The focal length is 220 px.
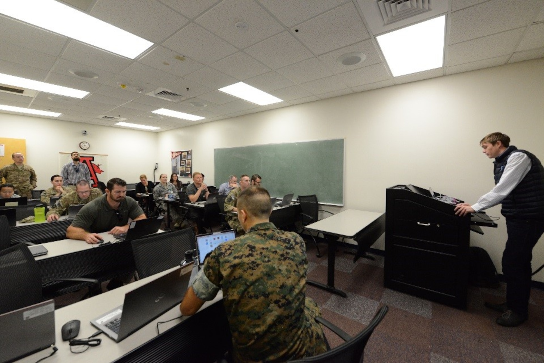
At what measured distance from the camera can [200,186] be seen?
16.8 ft

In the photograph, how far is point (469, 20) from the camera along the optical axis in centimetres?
206

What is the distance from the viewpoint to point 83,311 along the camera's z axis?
121cm

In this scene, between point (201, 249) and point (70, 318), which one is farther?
point (201, 249)

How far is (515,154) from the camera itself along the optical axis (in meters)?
2.04

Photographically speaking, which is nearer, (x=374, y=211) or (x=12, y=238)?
(x=12, y=238)

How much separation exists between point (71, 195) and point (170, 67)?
2223 millimetres

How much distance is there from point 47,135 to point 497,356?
31.1ft

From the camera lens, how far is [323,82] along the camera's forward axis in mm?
3533

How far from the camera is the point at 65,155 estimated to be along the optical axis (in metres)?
6.47

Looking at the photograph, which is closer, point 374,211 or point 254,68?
point 254,68

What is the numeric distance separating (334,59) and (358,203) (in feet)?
7.93

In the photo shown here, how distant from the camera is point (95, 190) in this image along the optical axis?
3.35 meters

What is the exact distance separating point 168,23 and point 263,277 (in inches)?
95.6

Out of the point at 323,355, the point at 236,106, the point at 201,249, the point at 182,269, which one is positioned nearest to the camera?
the point at 323,355

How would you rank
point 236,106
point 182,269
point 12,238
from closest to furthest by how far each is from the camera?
point 182,269 → point 12,238 → point 236,106

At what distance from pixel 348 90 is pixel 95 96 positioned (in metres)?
4.71

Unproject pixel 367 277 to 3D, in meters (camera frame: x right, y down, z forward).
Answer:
(1.32, 1.32, 3.09)

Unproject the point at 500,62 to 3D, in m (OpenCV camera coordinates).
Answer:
(2.89, -1.51, 2.84)

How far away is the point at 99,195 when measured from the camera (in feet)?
11.0

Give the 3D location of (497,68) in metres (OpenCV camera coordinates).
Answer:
(2.97, -1.48, 2.95)

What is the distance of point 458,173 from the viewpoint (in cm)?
321

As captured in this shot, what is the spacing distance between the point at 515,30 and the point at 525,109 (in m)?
1.15
